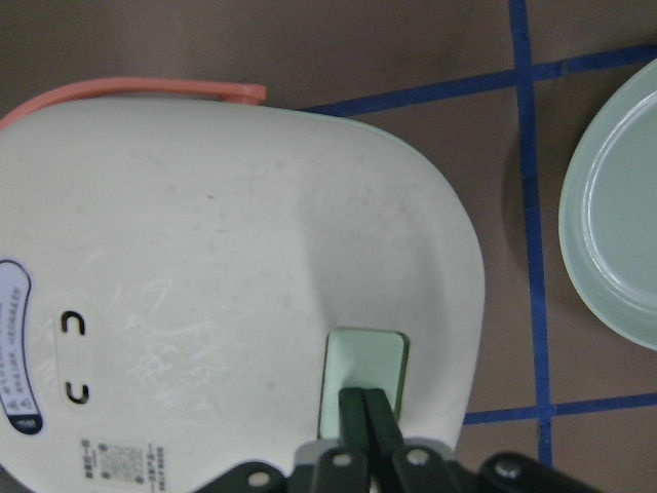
[request] Quick one: depth of the spot at 397,153? In cm, please. A rough figure will do. Number only.
[reply] 14
[request] Straight-line distance, the pale green button at pixel 358,359 to the spot at 304,452? In cm, please. A rough figure will do. Number only.
[reply] 3
[request] If you stretched a string from the spot at 71,271 straight to the spot at 142,26, how long would it be? In cm, please. A rough figure will do. Number only.
[reply] 22
[request] The spot at 397,153 to the spot at 231,79, how far? In cm, please. A rough figure will do. Number only.
[reply] 20
[request] What is the Euclidean distance between the spot at 182,397 and the spot at 491,58? In cm, please. A rough figure will do. Number only.
[reply] 26
[request] What distance is the pale green button at pixel 358,359 from the camera at? In cm, please. A rough figure will do. Number only.
[reply] 15
[request] Depth of the spot at 491,58 from the viewer? In cm, please. A rough figure will do. Number only.
[reply] 29
[request] Find the distance between the spot at 71,271 and the camera. In cm, please. A rough figure will do. Number only.
[reply] 15
